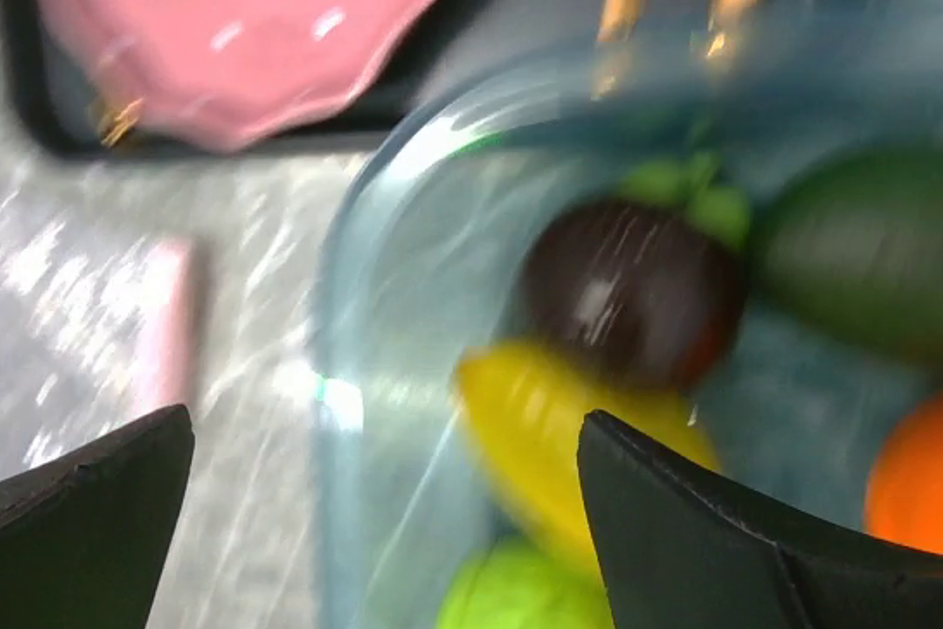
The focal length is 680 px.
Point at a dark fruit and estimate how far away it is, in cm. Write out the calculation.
Pixel: (638, 294)
Endpoints: (535, 244), (731, 342)
Apparent size = sqrt((731 - 535)**2 + (342 - 244)**2) = 219 px
Actual size ~ 6.2 cm
Distance from the camera = focal length * actual size / apparent size = 680 * 6.2 / 219 = 19.3 cm
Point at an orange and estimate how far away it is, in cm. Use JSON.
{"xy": [902, 514], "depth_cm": 17.6}
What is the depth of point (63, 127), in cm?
31.6
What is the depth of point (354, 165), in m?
0.271
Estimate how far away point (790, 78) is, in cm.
20.3
